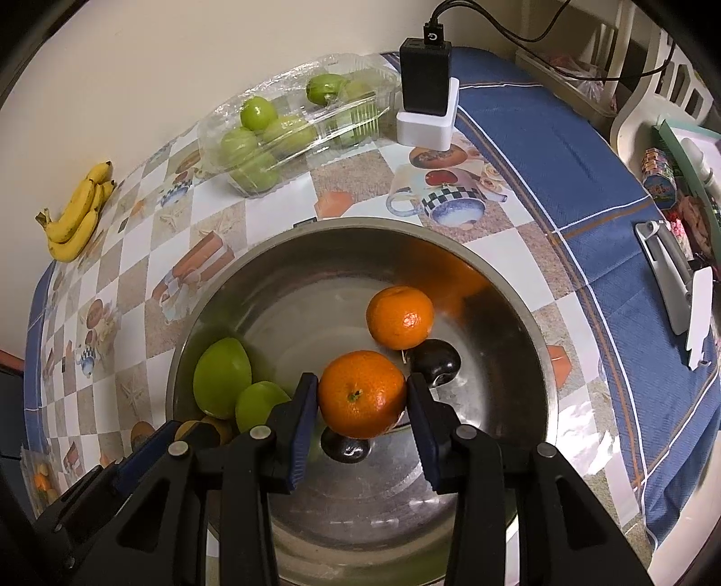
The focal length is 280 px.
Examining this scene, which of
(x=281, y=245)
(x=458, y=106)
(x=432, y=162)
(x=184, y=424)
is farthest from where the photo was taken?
(x=458, y=106)

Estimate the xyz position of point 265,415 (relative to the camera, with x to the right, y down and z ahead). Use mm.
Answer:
(-50, 56, 135)

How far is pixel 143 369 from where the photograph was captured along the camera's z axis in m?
0.20

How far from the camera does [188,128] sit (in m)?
0.32

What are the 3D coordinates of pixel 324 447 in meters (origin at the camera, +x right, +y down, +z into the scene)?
(-0.019, 0.076, 0.138)

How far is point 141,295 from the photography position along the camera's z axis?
22.4cm

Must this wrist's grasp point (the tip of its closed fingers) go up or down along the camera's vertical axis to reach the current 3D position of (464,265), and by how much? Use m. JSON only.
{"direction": "up", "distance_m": 0.061}

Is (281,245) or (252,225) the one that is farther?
(252,225)

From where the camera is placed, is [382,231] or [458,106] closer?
[382,231]

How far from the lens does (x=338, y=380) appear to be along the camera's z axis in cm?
11.0

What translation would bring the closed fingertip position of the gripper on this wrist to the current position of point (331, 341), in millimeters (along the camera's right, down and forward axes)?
(-19, -17, 45)

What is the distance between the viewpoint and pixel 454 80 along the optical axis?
0.21 m

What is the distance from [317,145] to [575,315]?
0.24 metres

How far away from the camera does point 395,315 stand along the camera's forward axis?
0.14 meters

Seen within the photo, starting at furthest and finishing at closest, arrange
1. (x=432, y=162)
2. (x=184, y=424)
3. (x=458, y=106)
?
(x=458, y=106), (x=432, y=162), (x=184, y=424)

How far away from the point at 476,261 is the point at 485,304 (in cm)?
2.4

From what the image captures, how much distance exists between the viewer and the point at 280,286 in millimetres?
184

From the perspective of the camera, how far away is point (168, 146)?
12.41 inches

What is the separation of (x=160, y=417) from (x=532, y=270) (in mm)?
316

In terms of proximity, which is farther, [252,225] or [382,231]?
[252,225]

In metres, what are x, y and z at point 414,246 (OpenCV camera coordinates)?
(0.032, -0.037, 0.156)

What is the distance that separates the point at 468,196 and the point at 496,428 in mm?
166

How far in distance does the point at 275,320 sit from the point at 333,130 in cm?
16.4

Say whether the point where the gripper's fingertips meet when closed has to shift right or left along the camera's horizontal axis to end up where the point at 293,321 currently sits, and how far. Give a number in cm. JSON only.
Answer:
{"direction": "left", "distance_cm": 4.5}

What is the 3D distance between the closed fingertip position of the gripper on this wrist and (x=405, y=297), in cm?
5.0

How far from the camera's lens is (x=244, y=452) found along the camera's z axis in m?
0.07

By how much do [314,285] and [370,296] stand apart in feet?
0.13
